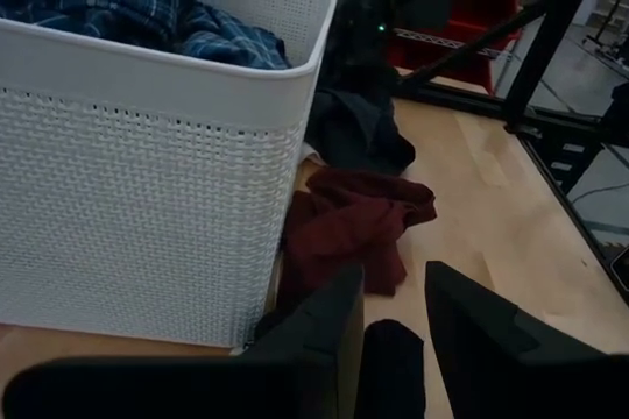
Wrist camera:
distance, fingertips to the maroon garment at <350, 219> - 8.7 in
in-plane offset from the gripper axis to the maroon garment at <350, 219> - 0.8 in left and 2.4 in down
